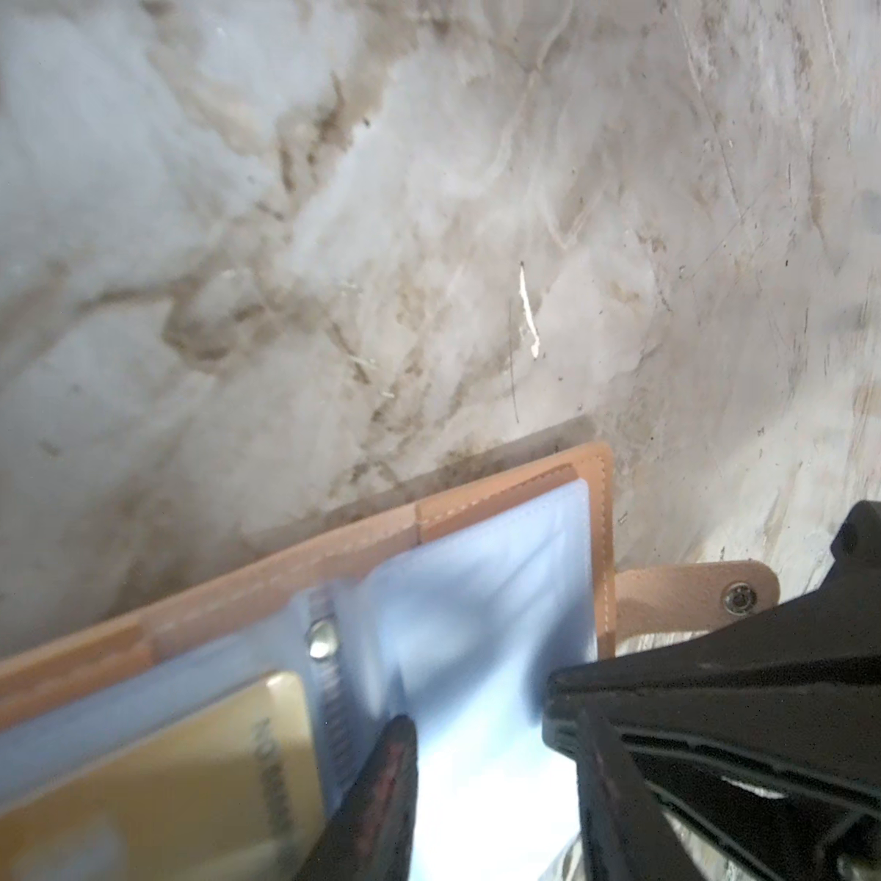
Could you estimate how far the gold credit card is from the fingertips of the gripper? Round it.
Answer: 5 centimeters
